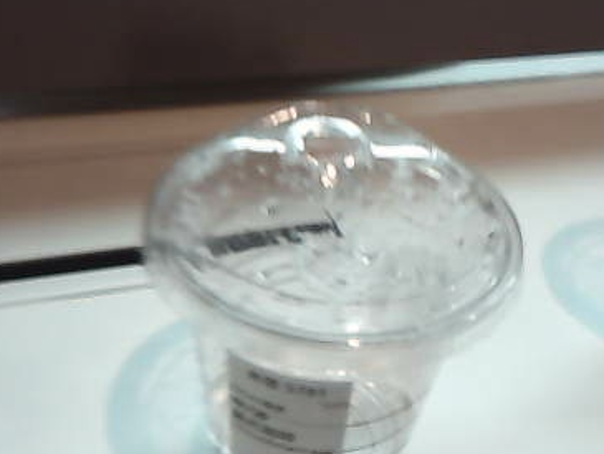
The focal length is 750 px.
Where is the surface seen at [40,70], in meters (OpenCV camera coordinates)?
(-0.143, -0.085, 0.422)

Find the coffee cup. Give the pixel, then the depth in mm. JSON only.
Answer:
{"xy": [330, 313], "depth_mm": 176}

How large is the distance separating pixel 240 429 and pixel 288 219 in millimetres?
63

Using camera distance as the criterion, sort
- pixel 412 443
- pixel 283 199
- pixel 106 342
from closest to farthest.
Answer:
pixel 283 199 < pixel 412 443 < pixel 106 342

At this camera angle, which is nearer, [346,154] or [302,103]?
[346,154]

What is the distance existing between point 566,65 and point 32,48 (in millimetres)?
359

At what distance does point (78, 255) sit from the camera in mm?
352

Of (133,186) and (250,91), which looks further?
(250,91)

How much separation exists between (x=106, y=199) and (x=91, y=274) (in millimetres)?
61

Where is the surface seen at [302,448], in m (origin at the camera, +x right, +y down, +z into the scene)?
(0.000, 0.062, 0.208)

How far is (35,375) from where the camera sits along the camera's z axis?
0.291m

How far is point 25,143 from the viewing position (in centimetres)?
42.9

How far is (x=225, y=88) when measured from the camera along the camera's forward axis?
1.535 feet

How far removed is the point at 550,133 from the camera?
0.486 metres

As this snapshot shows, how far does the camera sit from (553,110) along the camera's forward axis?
514 mm

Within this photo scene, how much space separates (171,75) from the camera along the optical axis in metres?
0.445

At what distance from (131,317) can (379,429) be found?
144 millimetres

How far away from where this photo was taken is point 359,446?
21.4 cm
